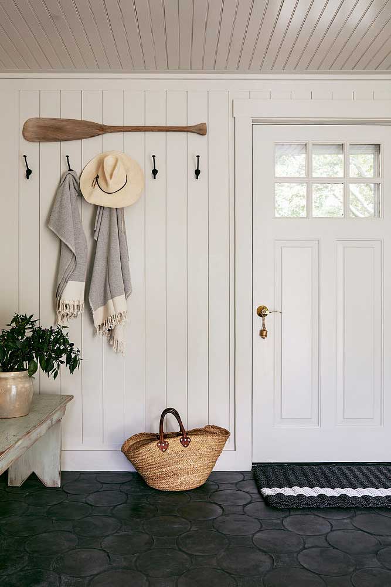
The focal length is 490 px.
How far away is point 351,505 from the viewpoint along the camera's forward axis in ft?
7.41

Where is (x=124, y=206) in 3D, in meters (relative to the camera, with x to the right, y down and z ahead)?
(-0.39, -0.48, 2.67)

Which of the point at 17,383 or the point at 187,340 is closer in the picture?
the point at 17,383

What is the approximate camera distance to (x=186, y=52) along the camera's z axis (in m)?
2.55

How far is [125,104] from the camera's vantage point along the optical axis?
9.18 feet

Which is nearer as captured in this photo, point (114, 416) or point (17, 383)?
point (17, 383)

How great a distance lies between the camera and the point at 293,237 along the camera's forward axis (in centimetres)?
288

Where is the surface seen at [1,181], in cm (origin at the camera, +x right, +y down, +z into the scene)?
(-111, -64, 279)

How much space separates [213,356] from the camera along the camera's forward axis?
281cm

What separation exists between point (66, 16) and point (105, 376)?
1.82m

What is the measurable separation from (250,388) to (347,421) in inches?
24.6

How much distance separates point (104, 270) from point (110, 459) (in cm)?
107

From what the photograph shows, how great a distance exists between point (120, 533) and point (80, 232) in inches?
60.5

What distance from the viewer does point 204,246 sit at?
9.21 feet

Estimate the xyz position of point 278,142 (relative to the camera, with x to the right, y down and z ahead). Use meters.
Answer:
(0.49, -0.89, 2.88)

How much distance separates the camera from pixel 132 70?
2742 millimetres

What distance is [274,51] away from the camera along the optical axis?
8.38 feet

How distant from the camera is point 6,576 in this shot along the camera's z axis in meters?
1.67

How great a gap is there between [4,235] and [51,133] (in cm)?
63

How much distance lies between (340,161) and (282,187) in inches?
15.2
